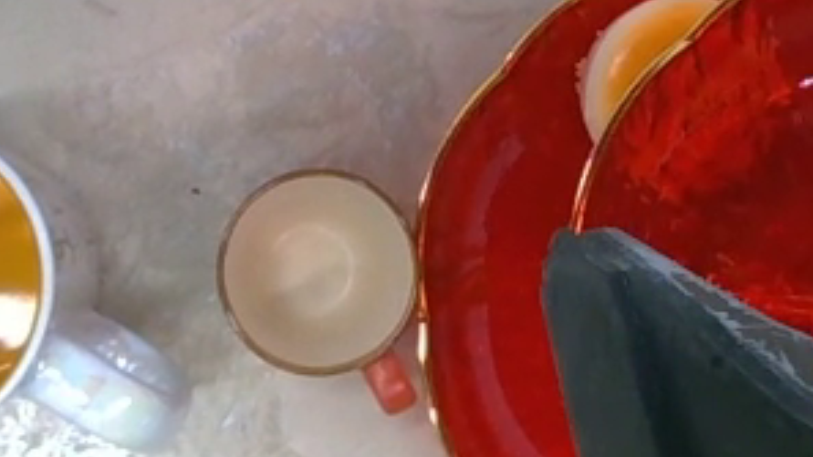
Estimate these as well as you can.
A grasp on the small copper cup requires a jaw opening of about 6.3 centimetres.
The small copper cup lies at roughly 37.7 centimetres from the camera.
